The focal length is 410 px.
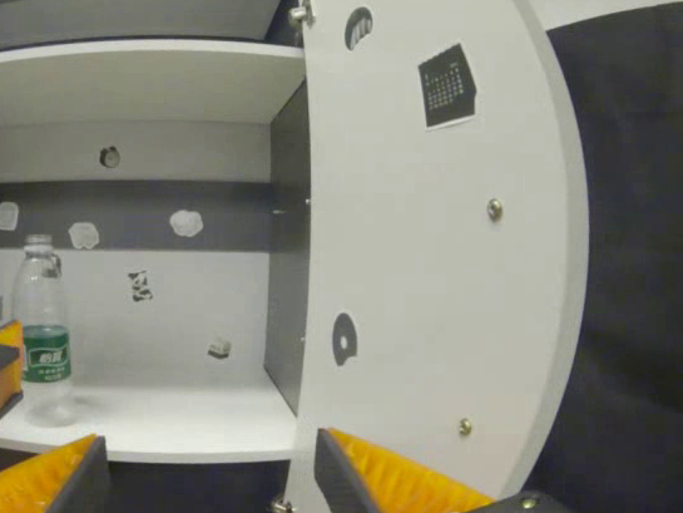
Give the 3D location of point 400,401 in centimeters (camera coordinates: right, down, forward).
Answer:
(3.8, 9.1, 21.4)

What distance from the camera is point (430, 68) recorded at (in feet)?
0.614

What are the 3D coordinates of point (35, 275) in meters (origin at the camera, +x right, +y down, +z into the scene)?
(-0.318, 0.021, 0.332)

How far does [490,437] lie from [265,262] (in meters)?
0.508

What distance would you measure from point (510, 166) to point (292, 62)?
0.330 meters

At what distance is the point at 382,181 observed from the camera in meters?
0.248

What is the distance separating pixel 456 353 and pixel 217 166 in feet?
1.676

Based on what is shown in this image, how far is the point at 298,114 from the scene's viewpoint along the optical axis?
458 millimetres

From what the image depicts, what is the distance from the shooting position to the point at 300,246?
462mm

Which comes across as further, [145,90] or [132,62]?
[145,90]

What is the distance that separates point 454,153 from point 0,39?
70.4 cm

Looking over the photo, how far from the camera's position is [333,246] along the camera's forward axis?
1.049 ft

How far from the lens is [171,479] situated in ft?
1.644

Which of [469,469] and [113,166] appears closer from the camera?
[469,469]

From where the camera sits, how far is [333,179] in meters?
0.318

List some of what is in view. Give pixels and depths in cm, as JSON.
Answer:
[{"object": "dark calendar-like sticker", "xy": [446, 87], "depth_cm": 17.7}]

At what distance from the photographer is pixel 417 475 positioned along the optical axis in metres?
0.110

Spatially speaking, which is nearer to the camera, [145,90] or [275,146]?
[145,90]
